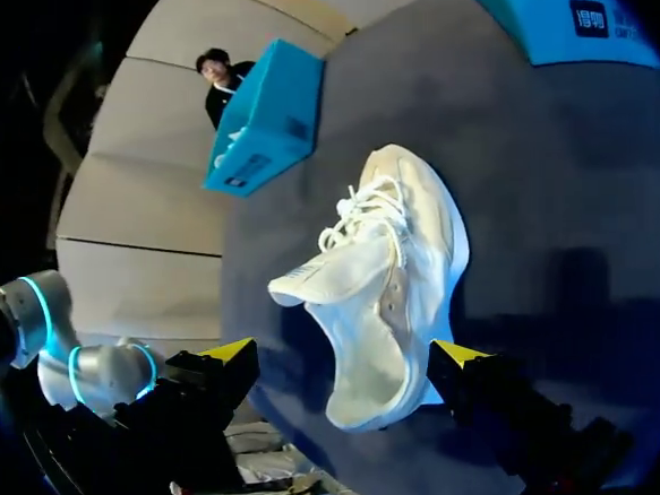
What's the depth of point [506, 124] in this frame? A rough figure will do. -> 176 mm.
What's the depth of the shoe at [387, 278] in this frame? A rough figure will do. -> 157 mm.
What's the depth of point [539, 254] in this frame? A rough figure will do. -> 151 mm.
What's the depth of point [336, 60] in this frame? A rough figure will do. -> 438 mm.
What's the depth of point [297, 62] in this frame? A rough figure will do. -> 426 mm.
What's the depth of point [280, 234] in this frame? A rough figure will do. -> 502 mm.
